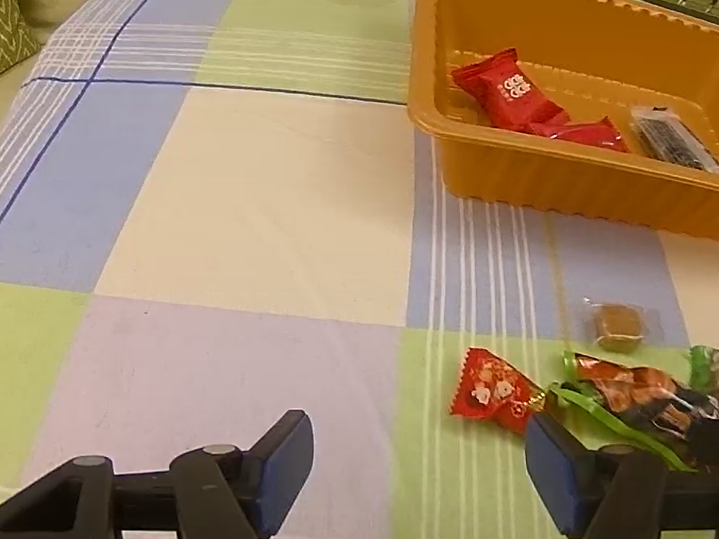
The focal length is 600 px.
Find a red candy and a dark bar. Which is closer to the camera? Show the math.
Red candy: pixel (489, 392), depth ≈ 23.5 cm
Dark bar: pixel (672, 141), depth ≈ 36.8 cm
Comparison: 23.5 < 36.8
Closer: red candy
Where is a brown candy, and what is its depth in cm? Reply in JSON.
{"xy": [616, 324], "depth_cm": 27.7}
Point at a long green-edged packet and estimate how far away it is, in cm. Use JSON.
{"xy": [628, 400], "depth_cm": 23.5}
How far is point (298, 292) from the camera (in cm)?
27.1
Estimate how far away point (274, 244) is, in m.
0.287
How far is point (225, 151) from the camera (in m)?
0.324
